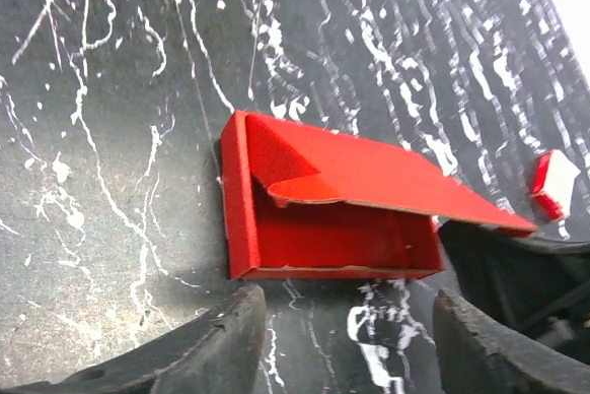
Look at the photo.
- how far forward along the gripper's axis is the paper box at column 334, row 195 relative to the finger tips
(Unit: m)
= 0.040
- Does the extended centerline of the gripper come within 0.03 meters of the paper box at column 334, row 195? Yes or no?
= Yes.
